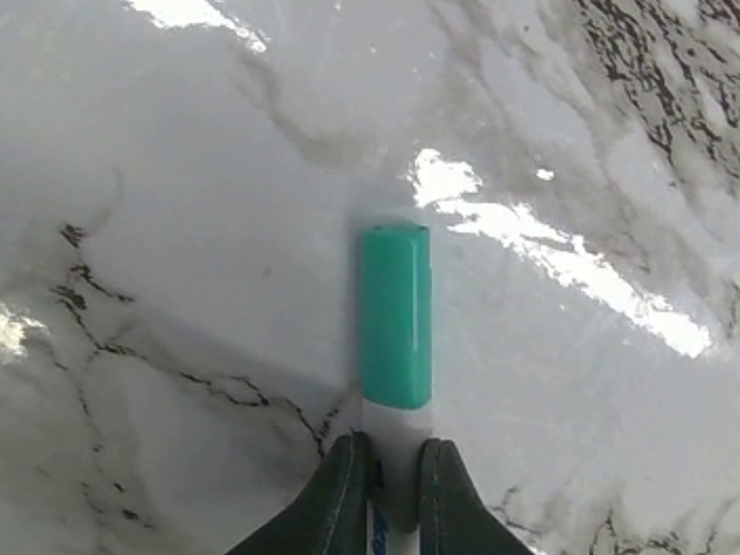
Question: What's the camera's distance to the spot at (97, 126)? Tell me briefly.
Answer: Approximately 13.1 centimeters.

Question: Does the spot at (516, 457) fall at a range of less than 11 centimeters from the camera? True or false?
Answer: false

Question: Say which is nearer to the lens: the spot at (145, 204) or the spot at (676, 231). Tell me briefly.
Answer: It looks like the spot at (145, 204) is nearer.

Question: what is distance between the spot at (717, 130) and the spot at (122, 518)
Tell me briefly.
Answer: 13.1 centimeters or so.

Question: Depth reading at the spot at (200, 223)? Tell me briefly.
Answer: I'd say 13.7 centimeters.

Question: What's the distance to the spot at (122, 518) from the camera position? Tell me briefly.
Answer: Close to 14.3 centimeters.

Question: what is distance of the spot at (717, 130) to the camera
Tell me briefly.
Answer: Its depth is about 15.5 centimeters.

